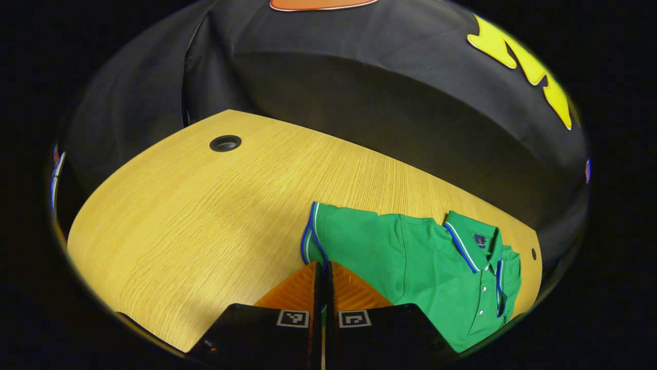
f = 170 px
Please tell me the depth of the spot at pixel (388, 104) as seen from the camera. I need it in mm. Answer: I'd estimate 240 millimetres.
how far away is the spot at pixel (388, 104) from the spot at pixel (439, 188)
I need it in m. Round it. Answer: Close to 0.22 metres.
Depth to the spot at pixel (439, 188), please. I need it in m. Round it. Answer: The depth is 0.29 metres.
